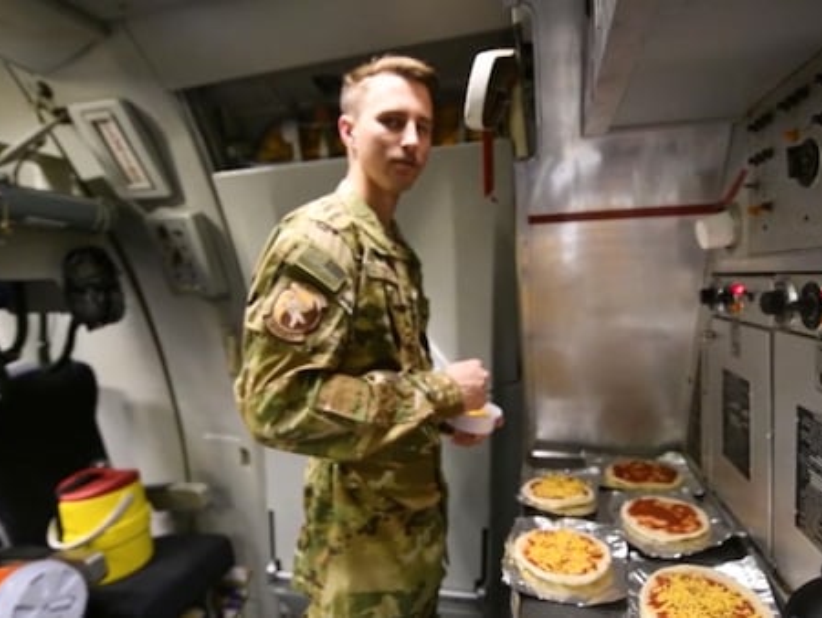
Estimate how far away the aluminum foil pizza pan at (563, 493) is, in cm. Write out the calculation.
Edge pixels: (519, 491), (598, 495)
True span ≈ 22.2 cm
Span in the image = √((598 − 519)² + (495 − 491)²) = 79 px
Focal length ≈ 510 px
Depth = focal length × true span / span in the image = 510 × 22.2 / 79 = 143.3 cm
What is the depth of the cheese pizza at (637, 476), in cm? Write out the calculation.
Edge pixels: (603, 473), (681, 475)
True span ≈ 21.5 cm
Span in the image = √((681 − 603)² + (475 − 473)²) = 78 px
Depth = focal length × true span / span in the image = 510 × 21.5 / 78 = 140.6 cm
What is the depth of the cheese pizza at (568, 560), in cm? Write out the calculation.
Edge pixels: (512, 546), (611, 565)
True span ≈ 20.5 cm
Span in the image = √((611 − 512)² + (565 − 546)²) = 101 px
Depth = focal length × true span / span in the image = 510 × 20.5 / 101 = 103.5 cm
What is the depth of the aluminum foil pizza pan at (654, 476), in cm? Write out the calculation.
Edge pixels: (590, 460), (703, 492)
True span ≈ 35.2 cm
Span in the image = √((703 − 590)² + (492 − 460)²) = 117 px
Depth = focal length × true span / span in the image = 510 × 35.2 / 117 = 153.4 cm
